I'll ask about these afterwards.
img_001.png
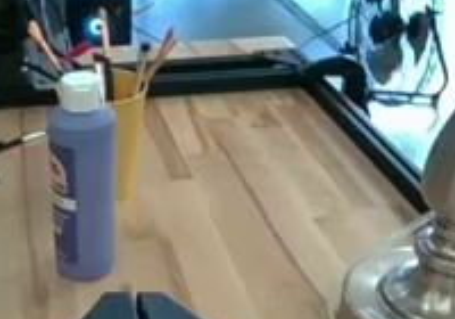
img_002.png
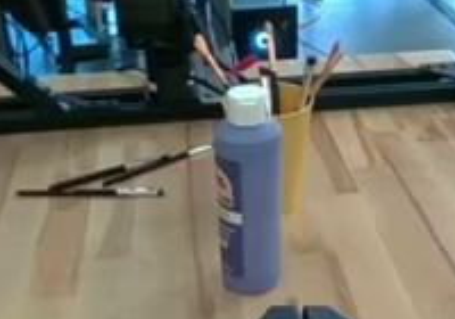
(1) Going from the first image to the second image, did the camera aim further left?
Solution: Yes
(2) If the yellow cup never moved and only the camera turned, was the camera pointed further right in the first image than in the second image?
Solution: Yes
